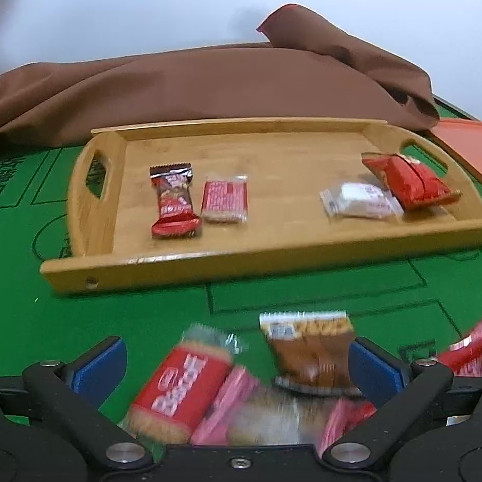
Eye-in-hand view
1. The length of the white packet seen at x=360, y=199 is what? Tell me briefly.
Approximately 6.7 cm.
2. Report the depth value at the brown packet seen at x=311, y=356. Tell me briefly.
Estimated at 18.8 cm.
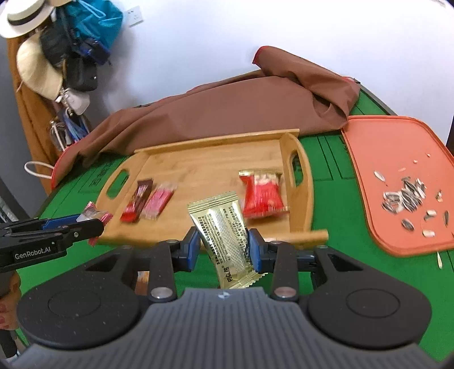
3. Report the depth value at the pink packet seen at x=159, y=202. Tell me briefly.
Estimated at 33.1 cm.
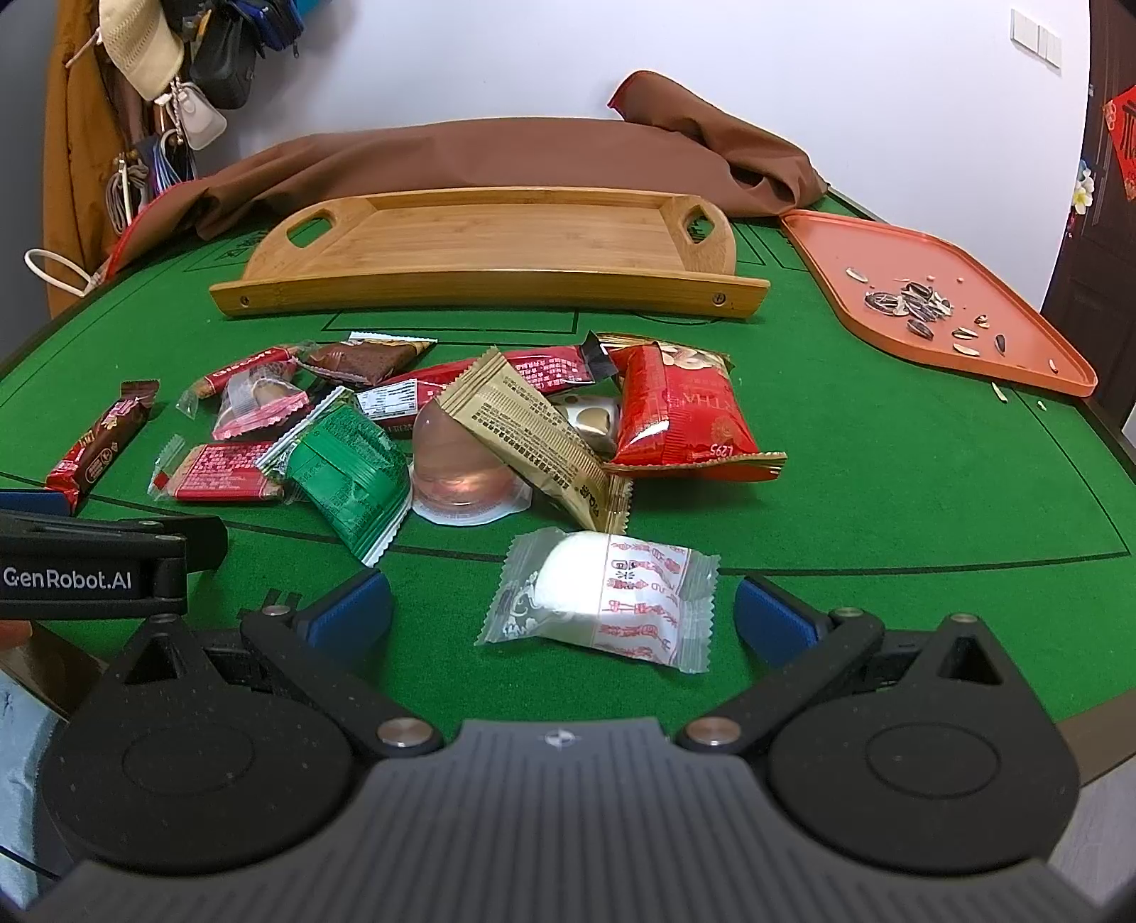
4. Report the depth value at the jelly cup. Tell me briefly.
Estimated at 17.8 cm.
